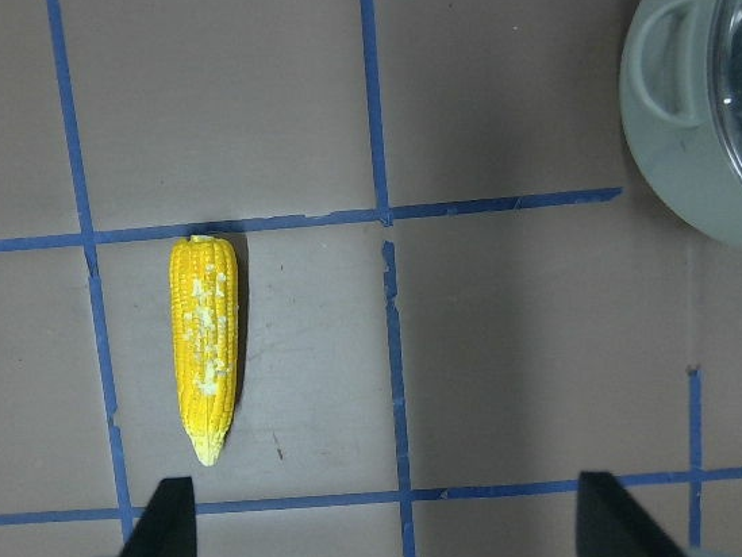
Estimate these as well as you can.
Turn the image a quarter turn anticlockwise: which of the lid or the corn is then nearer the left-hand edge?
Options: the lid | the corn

the lid

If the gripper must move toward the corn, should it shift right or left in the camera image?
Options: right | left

left

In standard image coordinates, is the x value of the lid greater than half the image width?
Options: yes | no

yes

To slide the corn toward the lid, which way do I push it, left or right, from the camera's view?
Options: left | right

right

